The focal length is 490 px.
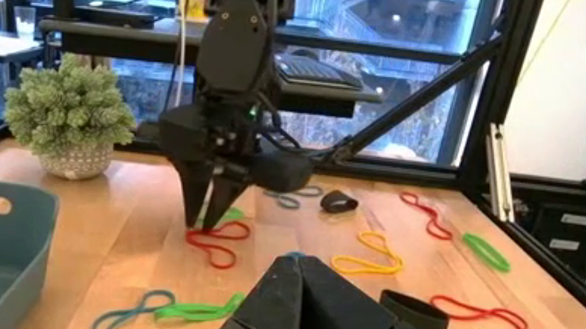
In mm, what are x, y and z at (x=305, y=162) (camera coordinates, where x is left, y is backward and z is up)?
(-11, -490, 2)

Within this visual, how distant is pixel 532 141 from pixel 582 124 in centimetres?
22.4

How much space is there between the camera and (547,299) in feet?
1.704

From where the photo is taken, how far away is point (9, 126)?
538 millimetres

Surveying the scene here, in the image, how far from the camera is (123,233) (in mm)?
497

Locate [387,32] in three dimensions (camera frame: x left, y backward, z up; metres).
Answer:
(-0.485, -2.681, 0.689)

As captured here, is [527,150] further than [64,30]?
Yes

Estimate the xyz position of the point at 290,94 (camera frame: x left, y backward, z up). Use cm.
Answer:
(0.7, -96.0, 13.4)

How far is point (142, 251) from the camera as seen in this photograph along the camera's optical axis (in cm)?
47.0

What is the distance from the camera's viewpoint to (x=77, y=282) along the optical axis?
1.307 ft

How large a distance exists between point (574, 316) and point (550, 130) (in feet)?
6.517

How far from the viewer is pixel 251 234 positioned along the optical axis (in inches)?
21.40

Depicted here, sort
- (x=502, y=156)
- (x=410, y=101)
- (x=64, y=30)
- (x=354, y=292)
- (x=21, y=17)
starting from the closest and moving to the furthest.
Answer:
1. (x=354, y=292)
2. (x=502, y=156)
3. (x=410, y=101)
4. (x=64, y=30)
5. (x=21, y=17)

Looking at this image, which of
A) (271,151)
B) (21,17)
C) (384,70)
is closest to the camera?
(271,151)

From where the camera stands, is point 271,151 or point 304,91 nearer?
point 271,151

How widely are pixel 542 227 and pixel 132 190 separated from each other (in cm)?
57.1

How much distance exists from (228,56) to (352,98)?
590mm

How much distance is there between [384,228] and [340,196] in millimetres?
73

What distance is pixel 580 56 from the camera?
2200 mm

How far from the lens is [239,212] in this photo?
597 millimetres

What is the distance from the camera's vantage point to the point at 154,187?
2.063 ft

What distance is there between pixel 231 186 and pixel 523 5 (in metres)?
0.454

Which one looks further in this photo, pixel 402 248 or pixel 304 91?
pixel 304 91
